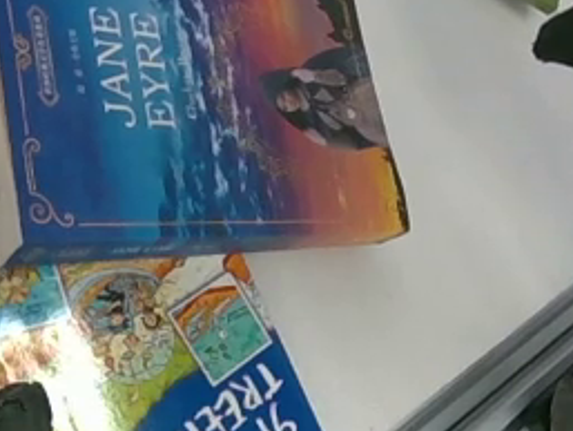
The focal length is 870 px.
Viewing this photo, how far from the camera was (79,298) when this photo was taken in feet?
1.164

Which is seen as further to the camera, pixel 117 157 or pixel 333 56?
pixel 333 56

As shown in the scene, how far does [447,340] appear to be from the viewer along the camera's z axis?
0.482m

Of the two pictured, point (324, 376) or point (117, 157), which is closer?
point (117, 157)

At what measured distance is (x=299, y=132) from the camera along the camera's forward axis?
417 mm

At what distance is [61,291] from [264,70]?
0.466 ft

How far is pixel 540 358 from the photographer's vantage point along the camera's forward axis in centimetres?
51.8

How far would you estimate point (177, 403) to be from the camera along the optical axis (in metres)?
0.365

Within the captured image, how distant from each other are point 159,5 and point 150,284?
120 mm

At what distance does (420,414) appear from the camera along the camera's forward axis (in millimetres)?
460

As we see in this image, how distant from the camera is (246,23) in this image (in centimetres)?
41.7

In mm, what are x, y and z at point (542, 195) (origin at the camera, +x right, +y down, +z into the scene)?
(163, -12, 555)

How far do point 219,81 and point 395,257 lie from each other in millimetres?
148

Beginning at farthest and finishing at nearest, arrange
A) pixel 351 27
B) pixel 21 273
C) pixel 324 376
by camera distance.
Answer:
pixel 351 27 → pixel 324 376 → pixel 21 273

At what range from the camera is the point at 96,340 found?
35.4 centimetres

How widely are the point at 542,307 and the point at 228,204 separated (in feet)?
0.810

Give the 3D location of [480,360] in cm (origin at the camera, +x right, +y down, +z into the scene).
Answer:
(11.1, 8.3, 49.2)

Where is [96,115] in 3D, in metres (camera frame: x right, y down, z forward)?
(-0.074, -0.039, 0.345)

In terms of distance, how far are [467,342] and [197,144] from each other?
8.22 inches

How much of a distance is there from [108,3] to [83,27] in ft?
0.064

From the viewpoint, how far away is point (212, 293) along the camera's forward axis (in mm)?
389

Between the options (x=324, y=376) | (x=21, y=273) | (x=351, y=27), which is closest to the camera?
(x=21, y=273)
